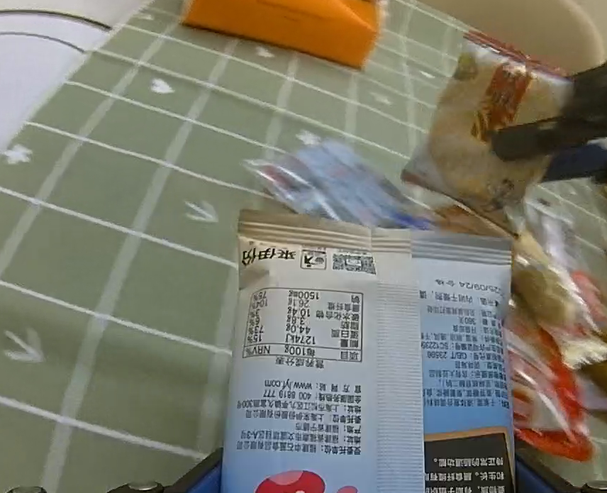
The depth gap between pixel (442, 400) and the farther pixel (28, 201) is 10.2 cm.
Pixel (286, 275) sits 13.1 cm from the camera.
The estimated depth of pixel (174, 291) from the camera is 21.7 cm.
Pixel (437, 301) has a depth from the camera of 13.2 cm.
